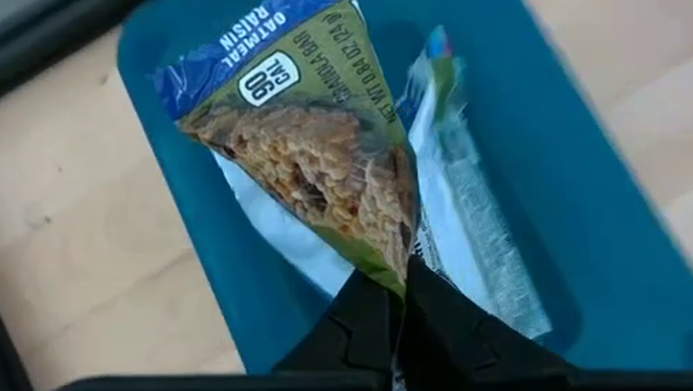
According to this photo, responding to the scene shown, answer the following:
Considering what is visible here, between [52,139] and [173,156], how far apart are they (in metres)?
0.115

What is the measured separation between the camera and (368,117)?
0.094 metres

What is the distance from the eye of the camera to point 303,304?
0.543ft

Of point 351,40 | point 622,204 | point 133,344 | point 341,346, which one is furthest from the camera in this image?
point 133,344

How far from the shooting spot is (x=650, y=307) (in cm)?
16.1

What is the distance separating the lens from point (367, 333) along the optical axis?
6.9 cm

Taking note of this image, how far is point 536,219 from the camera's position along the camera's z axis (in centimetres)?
18.6

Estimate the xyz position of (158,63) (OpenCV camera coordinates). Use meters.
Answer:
(-0.064, -0.045, 0.156)

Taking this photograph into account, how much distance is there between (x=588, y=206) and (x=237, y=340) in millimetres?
130

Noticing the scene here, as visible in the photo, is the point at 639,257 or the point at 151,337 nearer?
the point at 639,257

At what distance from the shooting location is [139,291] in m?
0.209

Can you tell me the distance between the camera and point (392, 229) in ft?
0.296

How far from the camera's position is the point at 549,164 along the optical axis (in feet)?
0.571

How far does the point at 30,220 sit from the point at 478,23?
8.64 inches

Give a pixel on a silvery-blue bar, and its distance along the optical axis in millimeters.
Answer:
(474,220), 180 millimeters

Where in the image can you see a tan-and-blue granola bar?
(311, 143)

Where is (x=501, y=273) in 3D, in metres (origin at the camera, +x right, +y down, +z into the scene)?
(0.059, 0.030, 0.176)

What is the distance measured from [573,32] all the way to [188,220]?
0.621 feet

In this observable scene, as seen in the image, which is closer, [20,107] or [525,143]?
[525,143]
